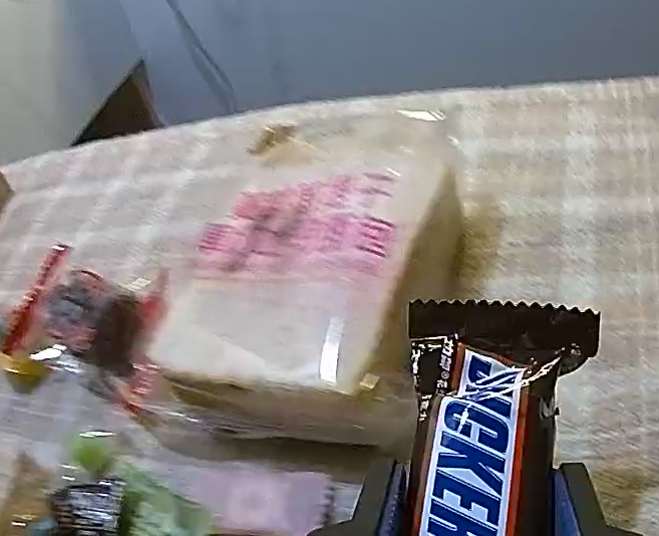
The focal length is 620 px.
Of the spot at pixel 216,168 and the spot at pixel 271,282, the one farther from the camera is the spot at pixel 216,168.
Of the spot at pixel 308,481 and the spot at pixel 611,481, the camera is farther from the spot at pixel 308,481.
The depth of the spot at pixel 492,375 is 11.6 cm.
